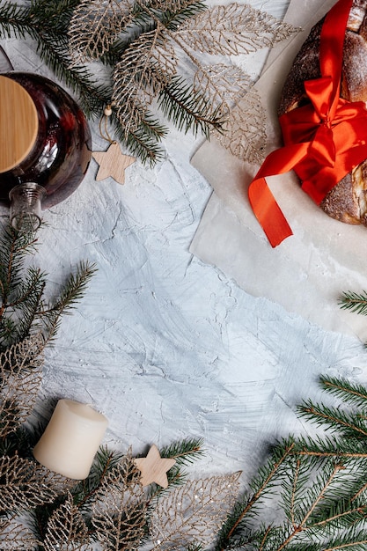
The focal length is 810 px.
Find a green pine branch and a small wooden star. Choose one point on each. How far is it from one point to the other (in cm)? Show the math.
Green pine branch: pixel (189, 108), depth ≈ 79.3 cm
Small wooden star: pixel (154, 467), depth ≈ 82.1 cm
Gap in the image plane ≈ 35.9 cm
Depth gap = 82.1 - 79.3 = 2.8 cm
Straight-line distance = √(gap in the image plane² + depth gap²) = √(35.9² + 2.8²) = 36.0 cm
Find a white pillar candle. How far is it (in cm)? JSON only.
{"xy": [71, 439], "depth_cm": 76.9}
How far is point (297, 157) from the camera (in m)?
0.770
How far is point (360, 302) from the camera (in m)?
0.805
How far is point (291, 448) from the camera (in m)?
0.798
